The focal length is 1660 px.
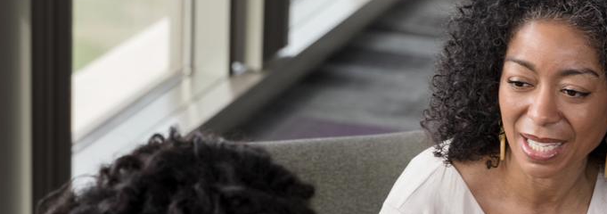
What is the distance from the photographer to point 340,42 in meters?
5.26

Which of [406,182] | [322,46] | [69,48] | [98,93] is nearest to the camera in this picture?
[406,182]

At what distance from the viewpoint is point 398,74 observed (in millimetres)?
5052

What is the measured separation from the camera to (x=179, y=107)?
428 cm

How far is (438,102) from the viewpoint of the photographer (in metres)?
1.92

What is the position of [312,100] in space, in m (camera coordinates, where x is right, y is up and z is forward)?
(0.03, 0.02, 4.76)

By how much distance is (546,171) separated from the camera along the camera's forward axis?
1.84 metres

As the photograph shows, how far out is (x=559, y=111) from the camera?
5.94 feet

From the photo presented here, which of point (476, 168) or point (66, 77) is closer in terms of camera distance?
point (476, 168)

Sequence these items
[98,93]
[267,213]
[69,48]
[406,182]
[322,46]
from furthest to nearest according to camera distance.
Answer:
[322,46] → [98,93] → [69,48] → [406,182] → [267,213]

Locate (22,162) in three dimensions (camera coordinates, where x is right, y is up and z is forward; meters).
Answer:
(-0.56, -0.11, 3.31)

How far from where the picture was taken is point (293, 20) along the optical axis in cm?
518

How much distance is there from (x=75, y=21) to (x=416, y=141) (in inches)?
72.3

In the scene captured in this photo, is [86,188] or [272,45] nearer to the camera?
[86,188]

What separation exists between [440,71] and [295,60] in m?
2.90

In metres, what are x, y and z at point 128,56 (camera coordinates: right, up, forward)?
(-0.44, 0.13, 4.15)

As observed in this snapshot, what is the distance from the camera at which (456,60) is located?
191 cm

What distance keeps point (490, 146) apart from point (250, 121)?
264cm

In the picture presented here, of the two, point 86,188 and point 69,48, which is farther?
point 69,48

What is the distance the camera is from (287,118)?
15.1 feet

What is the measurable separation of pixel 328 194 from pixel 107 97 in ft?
6.71

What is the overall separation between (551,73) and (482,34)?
0.10m

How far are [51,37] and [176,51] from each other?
1.18m
